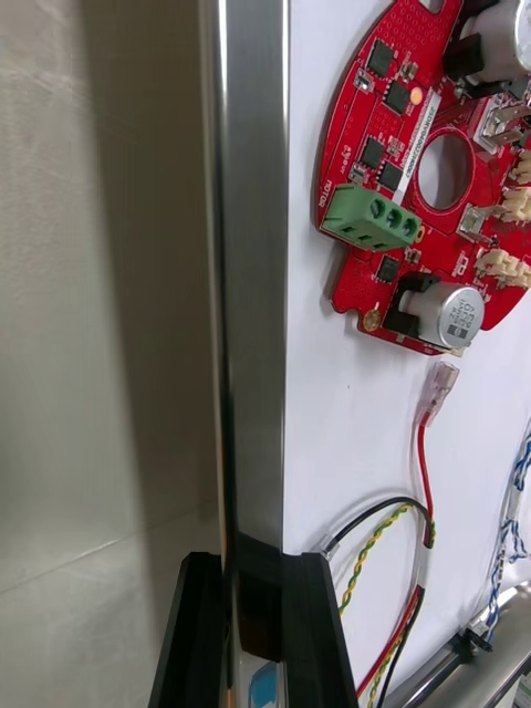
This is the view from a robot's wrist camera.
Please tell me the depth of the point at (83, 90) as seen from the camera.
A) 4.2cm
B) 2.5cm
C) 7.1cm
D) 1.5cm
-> C) 7.1cm
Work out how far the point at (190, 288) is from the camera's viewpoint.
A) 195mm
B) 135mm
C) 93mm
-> C) 93mm
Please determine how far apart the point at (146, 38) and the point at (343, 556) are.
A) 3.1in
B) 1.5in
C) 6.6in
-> C) 6.6in
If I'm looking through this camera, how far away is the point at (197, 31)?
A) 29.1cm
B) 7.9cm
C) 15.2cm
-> B) 7.9cm
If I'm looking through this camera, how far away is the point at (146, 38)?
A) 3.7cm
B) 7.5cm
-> B) 7.5cm
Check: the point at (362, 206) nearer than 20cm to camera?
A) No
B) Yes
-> B) Yes
